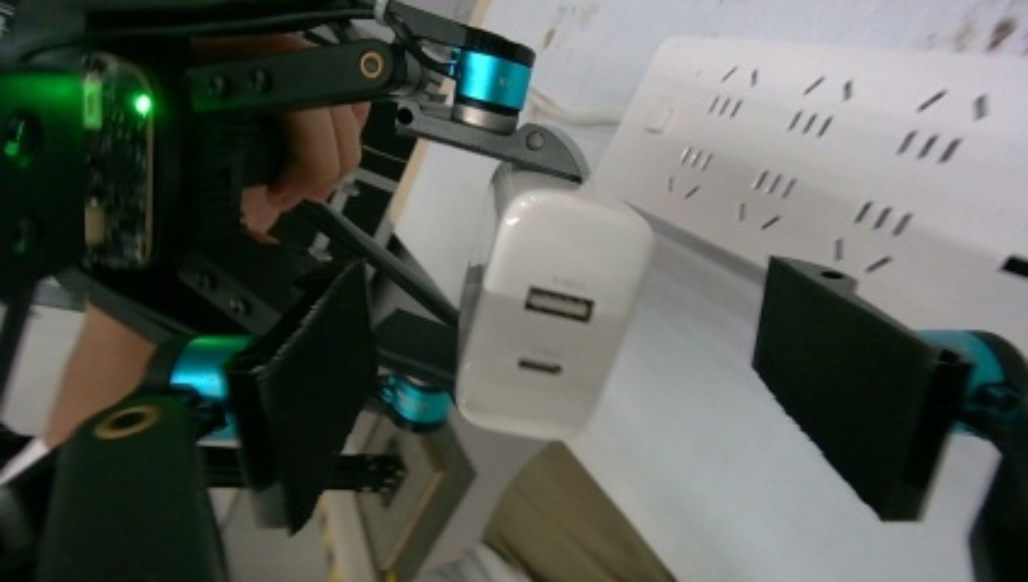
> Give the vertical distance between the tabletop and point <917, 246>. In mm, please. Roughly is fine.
It's 28 millimetres up.
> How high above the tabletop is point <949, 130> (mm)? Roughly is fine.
It's 28 millimetres up.
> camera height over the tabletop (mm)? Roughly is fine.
The camera is at 215 millimetres.
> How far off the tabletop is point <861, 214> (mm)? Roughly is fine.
Its height is 28 millimetres.
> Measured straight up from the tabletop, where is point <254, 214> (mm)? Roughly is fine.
It's 189 millimetres up.
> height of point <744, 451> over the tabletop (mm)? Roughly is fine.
Its height is 0 millimetres.
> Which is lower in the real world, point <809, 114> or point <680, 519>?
Point <680, 519> is lower.
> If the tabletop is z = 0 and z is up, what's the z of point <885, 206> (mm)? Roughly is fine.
Its height is 28 millimetres.
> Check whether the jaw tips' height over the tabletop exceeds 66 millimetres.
yes
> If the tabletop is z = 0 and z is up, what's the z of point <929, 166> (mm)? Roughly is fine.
Its height is 28 millimetres.
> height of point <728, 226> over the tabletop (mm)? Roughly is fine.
It's 28 millimetres up.
